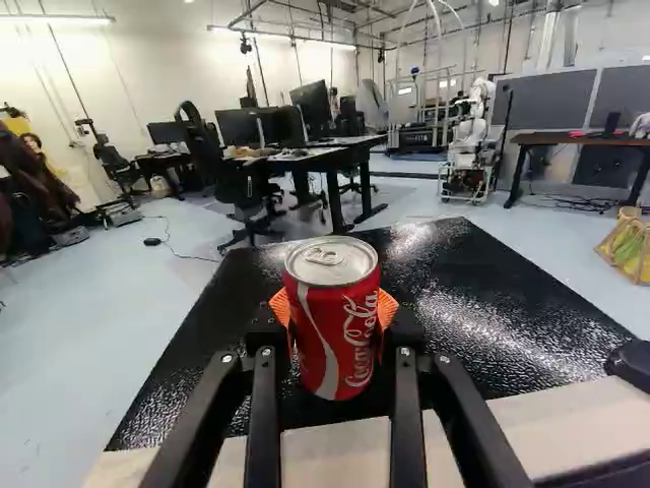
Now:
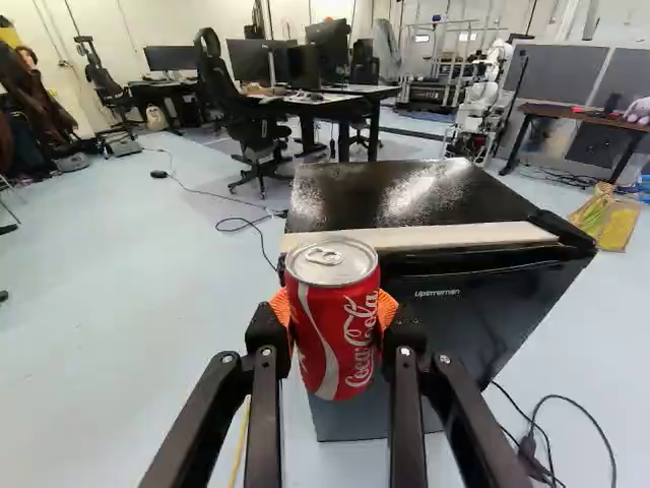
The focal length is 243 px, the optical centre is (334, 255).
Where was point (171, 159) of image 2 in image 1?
[167, 224]
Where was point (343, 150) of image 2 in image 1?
[334, 200]
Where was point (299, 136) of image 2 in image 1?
[293, 189]
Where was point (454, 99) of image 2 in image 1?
[443, 138]
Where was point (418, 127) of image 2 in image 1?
[412, 168]
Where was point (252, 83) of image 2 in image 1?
[242, 147]
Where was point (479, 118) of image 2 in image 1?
[472, 154]
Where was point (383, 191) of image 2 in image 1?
hidden
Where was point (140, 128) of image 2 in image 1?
[145, 197]
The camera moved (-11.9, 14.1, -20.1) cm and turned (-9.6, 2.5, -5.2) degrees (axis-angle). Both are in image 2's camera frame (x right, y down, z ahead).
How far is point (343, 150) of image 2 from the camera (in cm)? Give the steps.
In image 1: (334, 200)
Lens distortion: small
With the camera's turn undone = (334, 200) rotated by (9.6, -2.5, 5.2) degrees = (330, 155)
Shift in x = 330 − 343 = -13 px
Pixels from centre = 330 − 334 = -4 px
Depth = (focal length × move right − pixels from centre × move ahead) ÷ shift = (243 × (-11.9) − (-4) × (-20.1)) ÷ (-13) = (-2891.7 − 80.4) ÷ (-13) = -2972.1 ÷ (-13) = 228.6 cm
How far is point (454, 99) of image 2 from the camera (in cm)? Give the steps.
In image 1: (443, 138)
Lens distortion: small
With the camera's turn undone = (443, 138) rotated by (9.6, -2.5, 5.2) degrees = (453, 97)
Shift in y = 97 − 99 = -2 px, too small to triangulate
Estimated depth ≈ 484.7 cm
